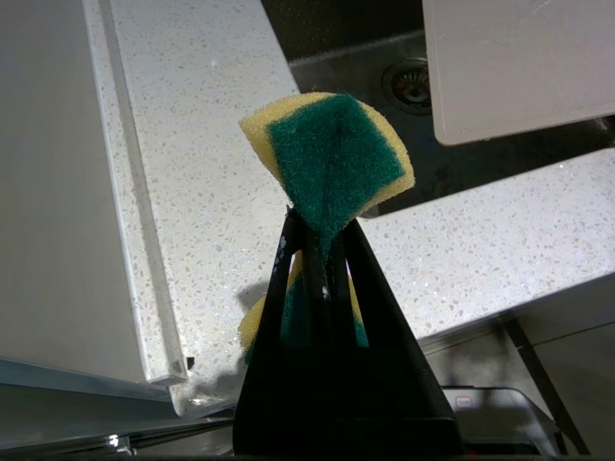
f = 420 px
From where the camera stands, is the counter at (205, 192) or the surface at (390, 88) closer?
The counter at (205, 192)
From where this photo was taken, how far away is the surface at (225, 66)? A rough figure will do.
14 inches
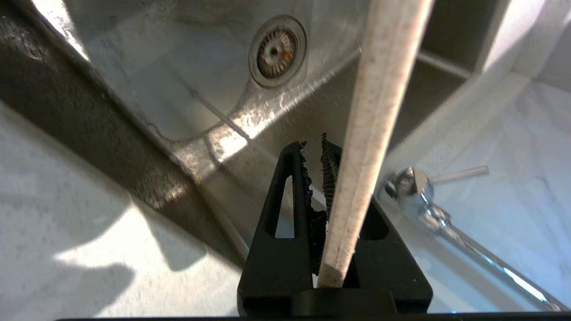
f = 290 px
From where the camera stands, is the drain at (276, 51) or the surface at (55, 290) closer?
The surface at (55, 290)
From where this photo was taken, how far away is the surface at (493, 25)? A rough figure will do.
18 inches
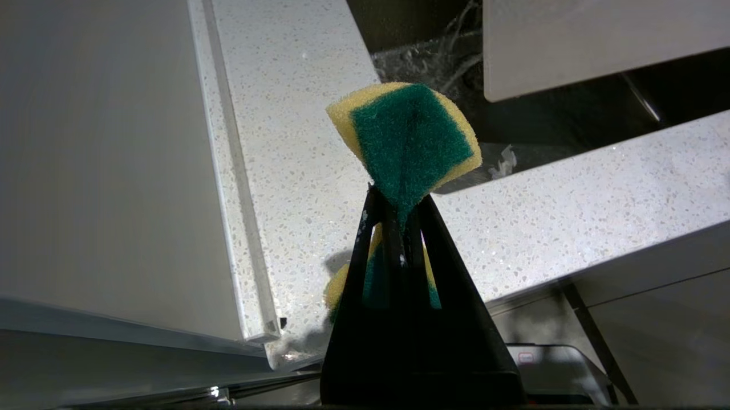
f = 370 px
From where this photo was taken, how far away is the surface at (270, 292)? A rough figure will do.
10 inches
